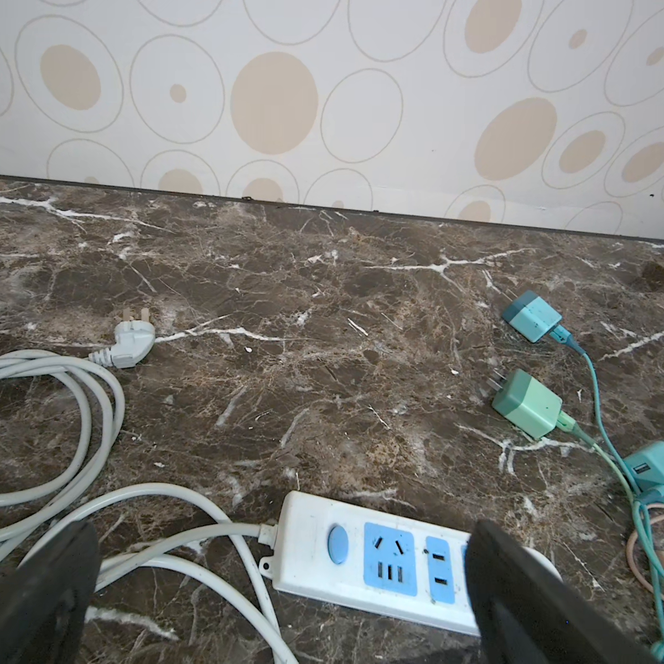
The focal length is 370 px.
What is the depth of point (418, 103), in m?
0.46
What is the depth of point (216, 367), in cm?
32.9
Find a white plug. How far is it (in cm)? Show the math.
Position in the image: (134, 333)
Opposite edges: (114, 331), (145, 355)
Size in pixels = √((145 - 114)² + (355 - 331)²) = 39 px
Actual size ≈ 3.1 cm
Depth = focal length · actual size / size in pixels = 370 · 3.1 / 39 = 29.4 cm
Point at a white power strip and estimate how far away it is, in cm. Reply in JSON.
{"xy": [363, 559], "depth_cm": 23.1}
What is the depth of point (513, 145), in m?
0.51
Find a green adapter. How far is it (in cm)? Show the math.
Position in the image: (525, 402)
Opposite edges: (515, 424), (544, 385)
Size in pixels = √((544 - 515)² + (424 - 385)²) = 49 px
Actual size ≈ 4.4 cm
Depth = focal length · actual size / size in pixels = 370 · 4.4 / 49 = 33.2 cm
